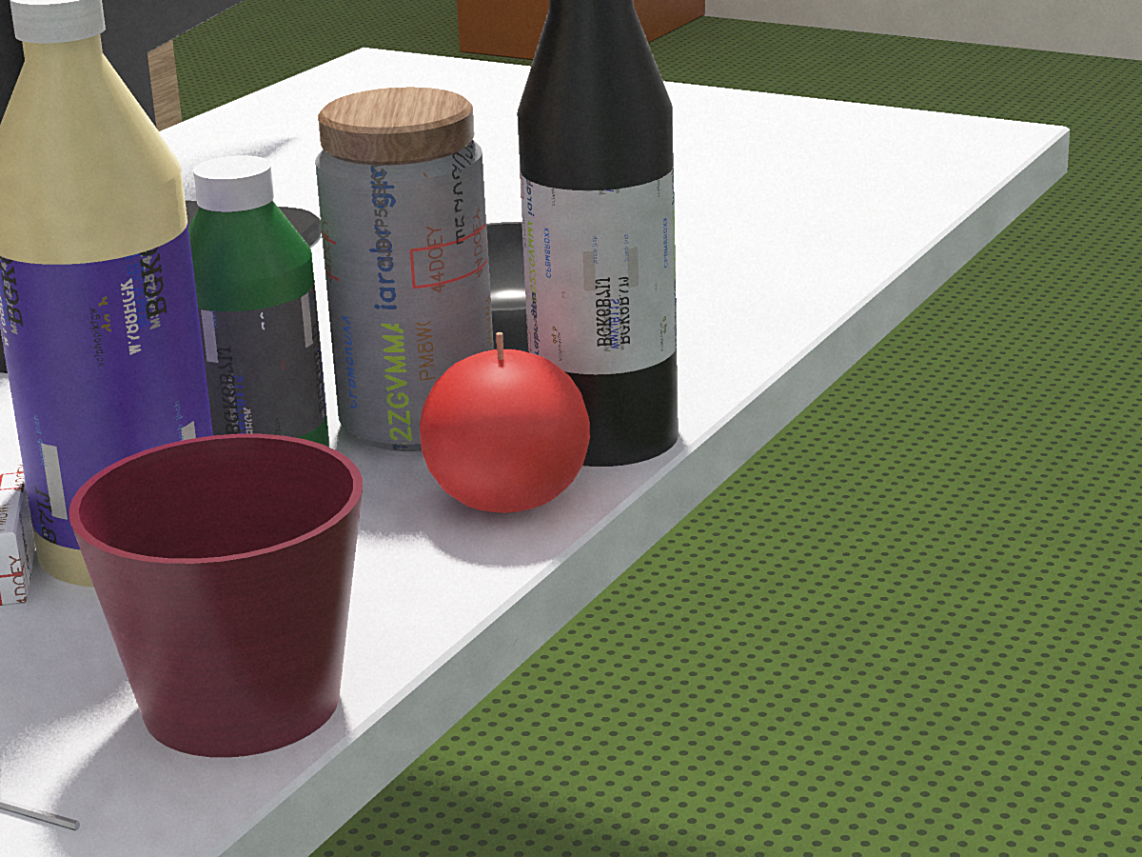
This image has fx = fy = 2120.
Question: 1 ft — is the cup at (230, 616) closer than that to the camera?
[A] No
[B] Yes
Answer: [A]

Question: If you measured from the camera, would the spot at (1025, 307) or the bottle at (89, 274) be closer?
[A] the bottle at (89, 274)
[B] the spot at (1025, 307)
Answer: [A]

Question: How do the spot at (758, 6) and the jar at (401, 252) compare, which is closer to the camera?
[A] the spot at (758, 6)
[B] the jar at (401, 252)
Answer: [B]

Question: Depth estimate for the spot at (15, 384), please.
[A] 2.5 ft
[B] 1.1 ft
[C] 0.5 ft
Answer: [A]

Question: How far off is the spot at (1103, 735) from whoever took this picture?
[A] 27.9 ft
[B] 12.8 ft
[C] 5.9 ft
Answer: [C]

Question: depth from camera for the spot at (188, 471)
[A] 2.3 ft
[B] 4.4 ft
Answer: [A]

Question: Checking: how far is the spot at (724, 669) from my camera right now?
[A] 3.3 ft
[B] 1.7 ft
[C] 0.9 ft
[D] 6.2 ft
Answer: [D]

